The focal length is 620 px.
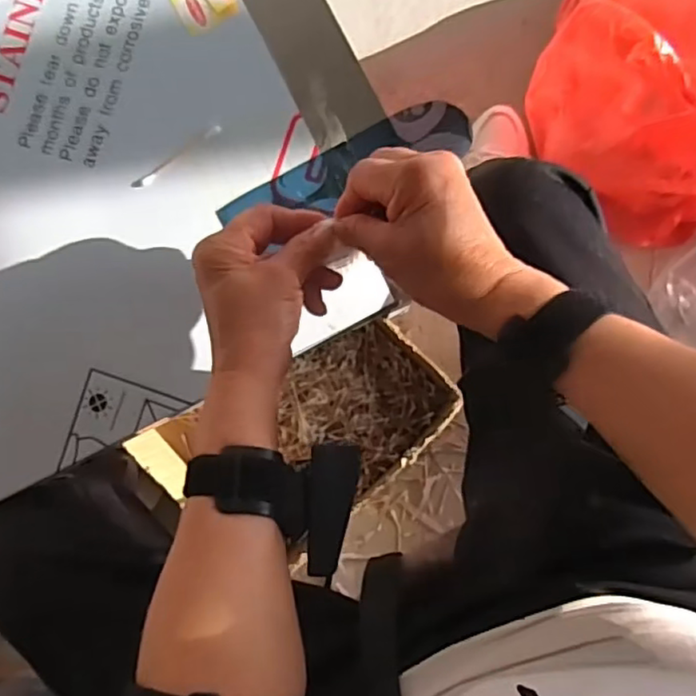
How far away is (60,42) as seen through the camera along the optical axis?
479 millimetres

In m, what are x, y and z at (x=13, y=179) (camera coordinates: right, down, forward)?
(-0.261, -0.132, 0.470)

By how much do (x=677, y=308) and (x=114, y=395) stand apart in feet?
2.463

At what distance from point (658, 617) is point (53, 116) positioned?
1.717ft

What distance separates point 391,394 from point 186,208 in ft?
1.452

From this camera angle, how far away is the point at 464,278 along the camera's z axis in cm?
32.8

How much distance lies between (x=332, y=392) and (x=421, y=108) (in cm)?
43.1

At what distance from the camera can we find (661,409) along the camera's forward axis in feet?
0.908

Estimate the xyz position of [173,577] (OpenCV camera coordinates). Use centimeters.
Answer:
(-8.6, 11.2, 29.7)

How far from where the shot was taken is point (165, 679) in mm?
267

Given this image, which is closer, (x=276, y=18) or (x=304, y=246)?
(x=304, y=246)

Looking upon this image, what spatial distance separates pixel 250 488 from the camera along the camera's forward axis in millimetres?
317

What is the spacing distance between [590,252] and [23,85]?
445 mm

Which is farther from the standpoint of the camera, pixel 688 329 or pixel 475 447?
pixel 688 329

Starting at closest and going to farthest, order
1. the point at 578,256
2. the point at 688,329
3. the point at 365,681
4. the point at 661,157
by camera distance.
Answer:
the point at 365,681 → the point at 578,256 → the point at 661,157 → the point at 688,329

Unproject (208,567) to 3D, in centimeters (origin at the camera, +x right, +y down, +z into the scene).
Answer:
(-6.7, 10.5, 29.2)

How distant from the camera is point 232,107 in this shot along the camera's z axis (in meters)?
0.479

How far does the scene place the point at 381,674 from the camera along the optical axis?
33.9 centimetres

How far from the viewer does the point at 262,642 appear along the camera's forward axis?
0.285m

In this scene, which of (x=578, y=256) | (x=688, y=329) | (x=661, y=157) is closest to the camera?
(x=578, y=256)

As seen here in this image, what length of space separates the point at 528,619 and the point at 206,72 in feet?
1.436

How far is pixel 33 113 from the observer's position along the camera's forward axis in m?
0.476

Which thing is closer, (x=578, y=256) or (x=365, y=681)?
(x=365, y=681)
